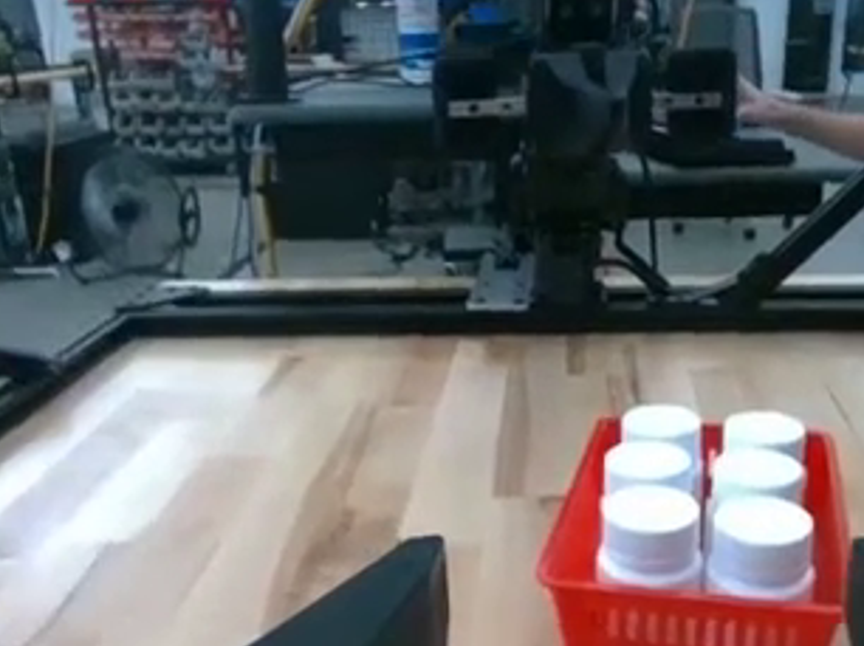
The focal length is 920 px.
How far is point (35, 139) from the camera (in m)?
3.055
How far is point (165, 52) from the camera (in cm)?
310.8
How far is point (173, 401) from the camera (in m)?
0.497
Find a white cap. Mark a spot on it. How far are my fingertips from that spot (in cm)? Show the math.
Where the fingertips would meet: pixel (652, 578), depth ≈ 11.0 cm
White cap: pixel (763, 526), depth ≈ 30.3 cm
Forward = object depth - fingertip depth = 30.3 - 11.0 = 19.3 cm
Right of the fingertips ≈ 5.5 cm
Down from the fingertips ≈ 1.7 cm
Total distance = √(forward² + right² + down²) = √(19.3² + 5.5² + 1.7²) = 20.1 cm
